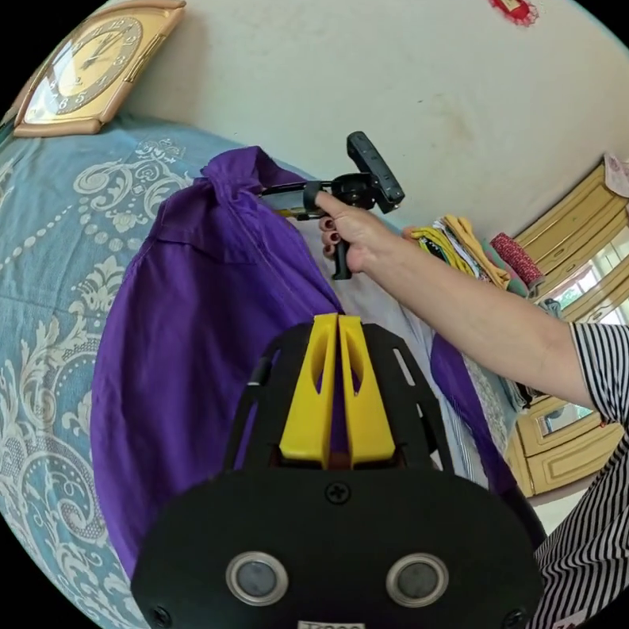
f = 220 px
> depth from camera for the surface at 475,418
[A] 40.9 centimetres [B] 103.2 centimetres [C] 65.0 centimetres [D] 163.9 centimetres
A
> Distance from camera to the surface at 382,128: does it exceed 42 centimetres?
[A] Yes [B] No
A
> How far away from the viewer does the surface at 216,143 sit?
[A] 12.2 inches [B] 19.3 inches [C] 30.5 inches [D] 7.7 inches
B
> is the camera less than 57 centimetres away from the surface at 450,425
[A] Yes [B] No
A
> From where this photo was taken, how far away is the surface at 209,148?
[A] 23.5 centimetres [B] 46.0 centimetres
B
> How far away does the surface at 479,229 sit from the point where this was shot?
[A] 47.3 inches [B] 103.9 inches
A
